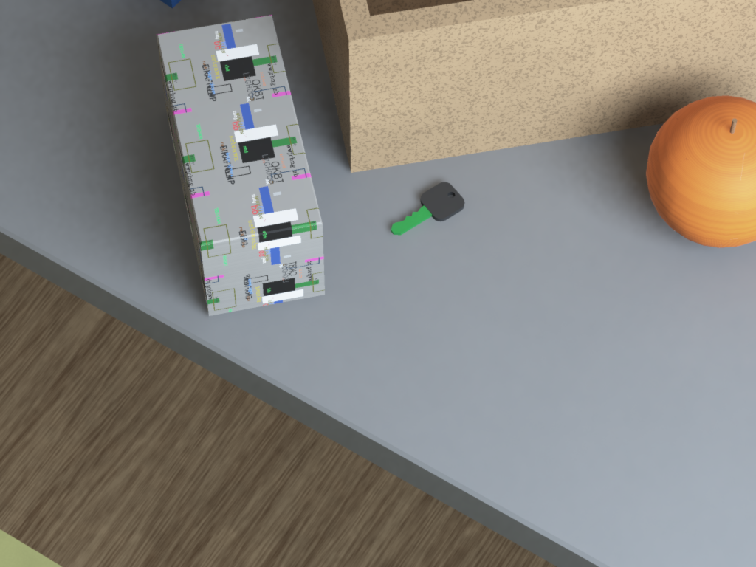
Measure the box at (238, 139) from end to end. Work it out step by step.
True size ≈ 15.2 cm
Opposite edges: (214, 24), (272, 303)
Apparent size = √((272 − 214)² + (303 − 24)²) = 285 px
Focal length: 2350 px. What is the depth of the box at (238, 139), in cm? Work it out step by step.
Distance from the camera = focal length × true size / apparent size = 2350 × 15.2 / 285 = 125.3 cm
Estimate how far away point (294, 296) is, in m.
1.244
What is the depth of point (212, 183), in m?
1.201
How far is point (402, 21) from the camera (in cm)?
119.5
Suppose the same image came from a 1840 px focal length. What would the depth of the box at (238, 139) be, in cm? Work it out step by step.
Distance from the camera = focal length × true size / apparent size = 1840 × 15.2 / 285 = 98.1 cm
